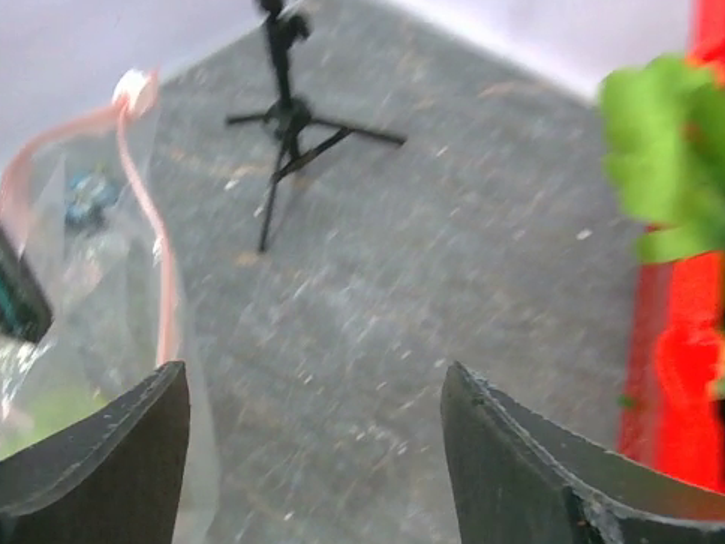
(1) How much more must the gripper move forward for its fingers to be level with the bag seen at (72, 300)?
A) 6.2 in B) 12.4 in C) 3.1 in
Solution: C)
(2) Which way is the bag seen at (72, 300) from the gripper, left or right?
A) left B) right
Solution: A)
